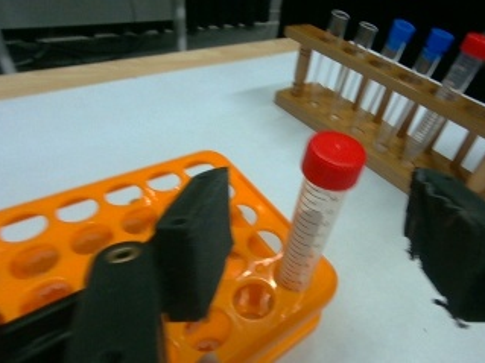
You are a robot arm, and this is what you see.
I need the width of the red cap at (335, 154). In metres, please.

roughly 0.018 m

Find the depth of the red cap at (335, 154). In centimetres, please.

Close to 10.8 cm.

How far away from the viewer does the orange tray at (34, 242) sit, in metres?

Roughly 0.147 m from the viewpoint.

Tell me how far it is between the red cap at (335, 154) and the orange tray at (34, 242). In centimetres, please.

14.0 cm

